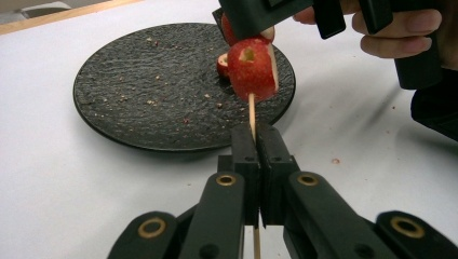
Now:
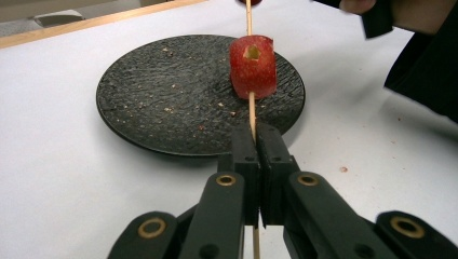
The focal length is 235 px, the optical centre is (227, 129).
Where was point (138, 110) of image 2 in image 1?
[119, 103]
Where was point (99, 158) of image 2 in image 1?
[77, 155]
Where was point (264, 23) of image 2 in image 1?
hidden
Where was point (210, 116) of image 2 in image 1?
[195, 108]
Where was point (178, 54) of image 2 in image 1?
[163, 44]
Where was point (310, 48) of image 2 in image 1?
[302, 35]
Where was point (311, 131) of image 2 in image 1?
[302, 121]
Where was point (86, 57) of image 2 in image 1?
[67, 49]
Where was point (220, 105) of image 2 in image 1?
[207, 96]
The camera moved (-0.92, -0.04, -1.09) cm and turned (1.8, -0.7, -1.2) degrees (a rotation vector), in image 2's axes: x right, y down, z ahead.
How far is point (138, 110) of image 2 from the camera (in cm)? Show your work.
Match in image 1: (119, 103)
Lens distortion: small
Corrected for the turn = (119, 103) rotated by (-1.8, 0.7, 1.2) degrees = (123, 108)
Parallax in x = 123 - 138 = -15 px
Pixels from centre = 123 - 227 = -104 px
Depth = (focal length × move right - pixels from centre × move ahead) / parallax = (235 × (-0.92) - (-104) × (-1.09)) / (-15) = (-216.2 - 113.36) / (-15) = -329.56 / (-15) = 22.0 cm
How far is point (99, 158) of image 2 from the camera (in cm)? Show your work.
Match in image 1: (77, 155)
Lens distortion: small
Corrected for the turn = (77, 155) rotated by (-1.8, 0.7, 1.2) degrees = (80, 159)
Parallax in x = 80 - 99 = -19 px
Pixels from centre = 80 - 227 = -147 px
Depth = (focal length × move right - pixels from centre × move ahead) / parallax = (235 × (-0.92) - (-147) × (-1.09)) / (-19) = (-216.2 - 160.23) / (-19) = -376.43 / (-19) = 19.8 cm
